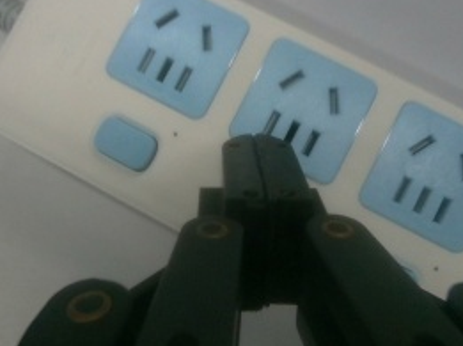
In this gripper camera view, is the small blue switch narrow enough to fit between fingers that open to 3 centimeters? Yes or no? Yes.
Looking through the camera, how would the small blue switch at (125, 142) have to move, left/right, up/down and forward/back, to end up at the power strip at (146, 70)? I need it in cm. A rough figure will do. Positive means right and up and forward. (1, 2, 0)
